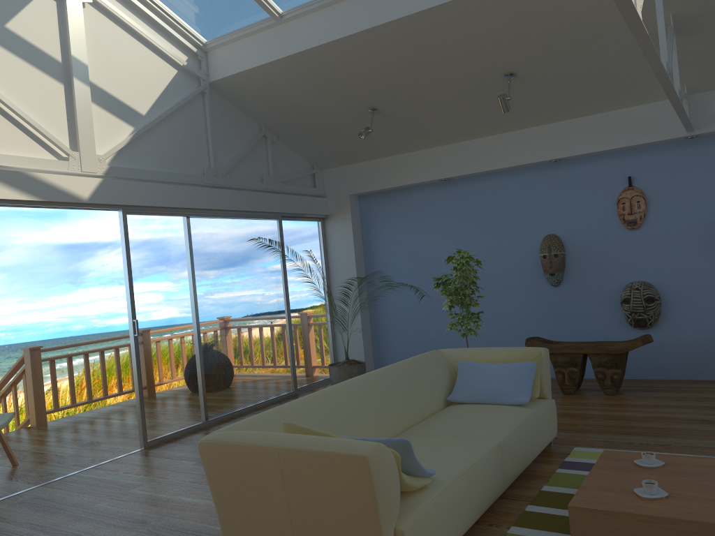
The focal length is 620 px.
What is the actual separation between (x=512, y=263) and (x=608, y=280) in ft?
3.17

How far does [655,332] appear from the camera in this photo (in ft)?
19.2

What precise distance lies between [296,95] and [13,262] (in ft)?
22.9

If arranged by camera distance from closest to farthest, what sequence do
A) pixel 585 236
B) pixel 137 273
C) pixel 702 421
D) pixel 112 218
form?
pixel 702 421 → pixel 137 273 → pixel 585 236 → pixel 112 218

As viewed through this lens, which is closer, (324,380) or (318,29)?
(318,29)

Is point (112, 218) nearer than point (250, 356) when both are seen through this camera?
No

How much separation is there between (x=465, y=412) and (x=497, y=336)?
301cm

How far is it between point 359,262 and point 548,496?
447 centimetres

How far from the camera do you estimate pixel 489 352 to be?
14.3 ft

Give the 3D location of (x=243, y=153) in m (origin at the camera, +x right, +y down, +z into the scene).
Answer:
(-1.17, -1.18, 6.35)

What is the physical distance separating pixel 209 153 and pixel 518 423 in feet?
13.0

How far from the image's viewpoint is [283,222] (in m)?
6.94

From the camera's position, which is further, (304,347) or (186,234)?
(304,347)

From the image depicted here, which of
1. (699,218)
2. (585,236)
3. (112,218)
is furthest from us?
(112,218)

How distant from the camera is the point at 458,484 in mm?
2731

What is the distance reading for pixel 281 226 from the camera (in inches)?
267

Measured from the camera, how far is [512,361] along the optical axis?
411 cm

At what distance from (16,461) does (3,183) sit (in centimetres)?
226

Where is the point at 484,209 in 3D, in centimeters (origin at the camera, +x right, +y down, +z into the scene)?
(137, -64, 669)

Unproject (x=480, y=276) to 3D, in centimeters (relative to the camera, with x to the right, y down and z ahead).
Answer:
(134, 10, 674)

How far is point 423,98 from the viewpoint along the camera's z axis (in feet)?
19.3

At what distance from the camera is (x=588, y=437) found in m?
4.23

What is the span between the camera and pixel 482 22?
485 cm
